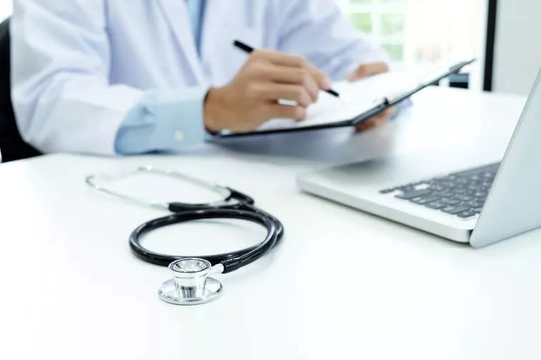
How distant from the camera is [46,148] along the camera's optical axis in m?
0.86

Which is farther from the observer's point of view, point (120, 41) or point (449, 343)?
point (120, 41)

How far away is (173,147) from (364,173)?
299 mm

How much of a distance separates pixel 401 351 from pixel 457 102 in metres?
0.81

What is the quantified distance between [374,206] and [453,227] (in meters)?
0.08

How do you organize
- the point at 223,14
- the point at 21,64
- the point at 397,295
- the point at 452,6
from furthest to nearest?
the point at 452,6 → the point at 223,14 → the point at 21,64 → the point at 397,295

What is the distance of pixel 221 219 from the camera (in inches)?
20.2

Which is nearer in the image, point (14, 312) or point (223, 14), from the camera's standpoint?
point (14, 312)

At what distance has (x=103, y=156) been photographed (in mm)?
776

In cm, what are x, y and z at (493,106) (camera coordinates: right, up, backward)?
(37, 12, -99)

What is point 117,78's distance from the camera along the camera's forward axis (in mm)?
1040

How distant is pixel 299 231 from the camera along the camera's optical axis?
1.57 ft

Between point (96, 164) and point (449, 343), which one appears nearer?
point (449, 343)

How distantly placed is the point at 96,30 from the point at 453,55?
209cm

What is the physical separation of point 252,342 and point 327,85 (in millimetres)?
484

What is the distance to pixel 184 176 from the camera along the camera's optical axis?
64cm

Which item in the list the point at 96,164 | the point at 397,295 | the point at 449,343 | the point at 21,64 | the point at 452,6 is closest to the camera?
the point at 449,343

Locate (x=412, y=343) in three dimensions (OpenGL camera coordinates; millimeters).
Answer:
(74, -86, -312)

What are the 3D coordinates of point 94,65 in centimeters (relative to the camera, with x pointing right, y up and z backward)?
(-27, 17, -91)

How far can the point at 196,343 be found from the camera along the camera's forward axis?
318mm

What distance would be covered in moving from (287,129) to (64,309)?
409 millimetres

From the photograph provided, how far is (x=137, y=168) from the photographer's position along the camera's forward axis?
2.22 ft

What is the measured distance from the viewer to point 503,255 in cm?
42
